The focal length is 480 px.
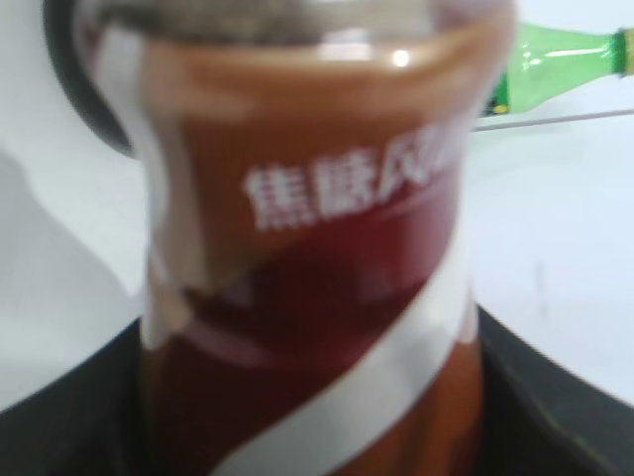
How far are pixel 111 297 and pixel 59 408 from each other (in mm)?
109

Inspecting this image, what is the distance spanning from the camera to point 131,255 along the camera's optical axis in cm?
18.4

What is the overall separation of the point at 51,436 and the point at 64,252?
10.9cm

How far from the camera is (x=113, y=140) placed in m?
0.184

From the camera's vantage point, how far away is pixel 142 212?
192 mm

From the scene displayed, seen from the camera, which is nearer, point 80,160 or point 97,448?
point 97,448

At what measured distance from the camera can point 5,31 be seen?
0.491 feet

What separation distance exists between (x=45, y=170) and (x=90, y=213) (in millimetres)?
21

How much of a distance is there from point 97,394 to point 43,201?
0.103 m

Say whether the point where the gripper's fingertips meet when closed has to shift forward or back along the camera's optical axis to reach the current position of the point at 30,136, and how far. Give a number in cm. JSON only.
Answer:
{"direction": "forward", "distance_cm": 3.4}

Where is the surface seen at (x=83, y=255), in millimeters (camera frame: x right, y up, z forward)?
(-80, -12, 166)

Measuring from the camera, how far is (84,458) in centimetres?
6.3

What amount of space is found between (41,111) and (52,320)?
2.65 inches

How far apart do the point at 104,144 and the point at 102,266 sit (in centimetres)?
4.6

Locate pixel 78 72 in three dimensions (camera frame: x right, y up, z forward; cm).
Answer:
(-8.4, 5.1, 17.0)

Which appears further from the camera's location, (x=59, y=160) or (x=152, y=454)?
(x=59, y=160)

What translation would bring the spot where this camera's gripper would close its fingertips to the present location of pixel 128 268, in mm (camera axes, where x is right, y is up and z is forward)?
(-70, 7, 61)

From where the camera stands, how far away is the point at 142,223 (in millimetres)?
191

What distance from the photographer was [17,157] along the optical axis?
0.490 ft

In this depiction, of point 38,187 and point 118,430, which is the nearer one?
point 118,430

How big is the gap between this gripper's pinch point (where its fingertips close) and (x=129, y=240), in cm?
9.6

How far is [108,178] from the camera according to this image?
18.2 cm

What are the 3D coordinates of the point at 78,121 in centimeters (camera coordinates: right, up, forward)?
(-8.5, 3.5, 17.3)

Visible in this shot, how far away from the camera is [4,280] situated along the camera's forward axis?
139 mm
